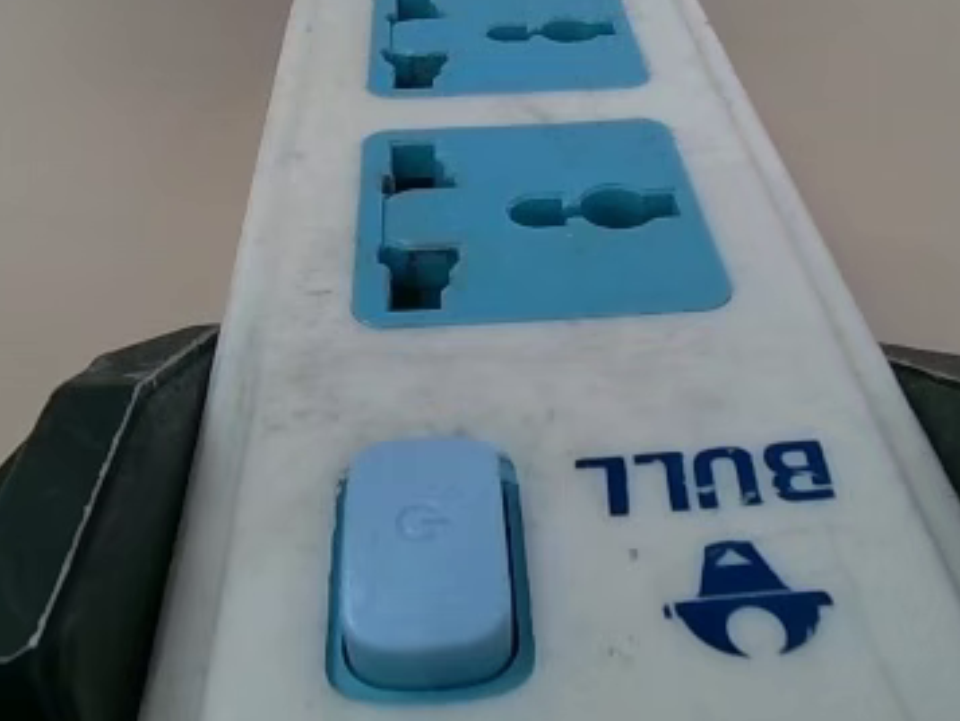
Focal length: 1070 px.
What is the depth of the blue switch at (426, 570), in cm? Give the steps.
True size ≈ 1.7 cm
Edge pixels: (426, 439), (426, 690)
Apparent size = 690 − 439 = 251 px
Distance from the camera = focal length × true size / apparent size = 1070 × 1.7 / 251 = 7.2 cm
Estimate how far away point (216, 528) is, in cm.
7.4
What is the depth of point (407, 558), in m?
0.07
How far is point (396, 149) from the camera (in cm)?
11.4
